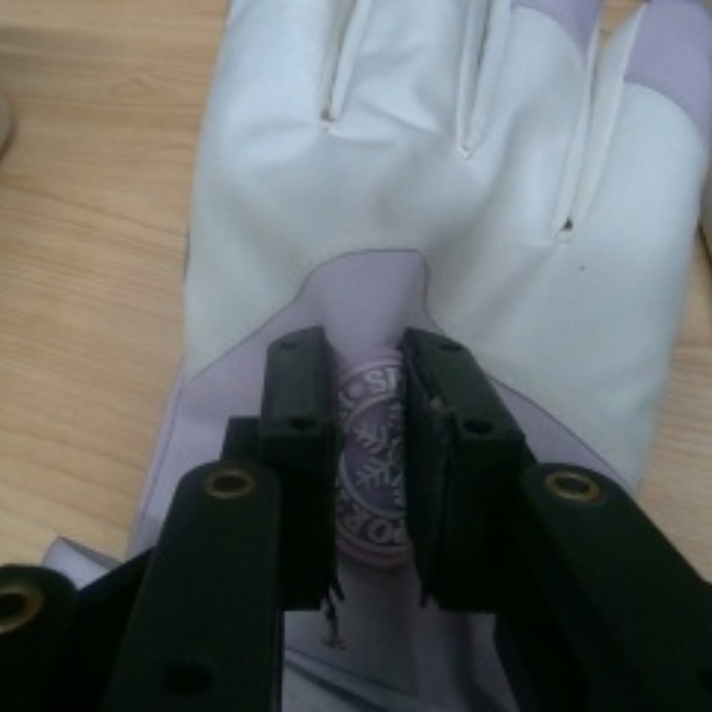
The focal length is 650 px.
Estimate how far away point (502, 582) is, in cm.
7.7
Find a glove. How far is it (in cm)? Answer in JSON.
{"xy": [449, 173], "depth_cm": 12.2}
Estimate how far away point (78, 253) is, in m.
0.247
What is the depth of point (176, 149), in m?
0.261
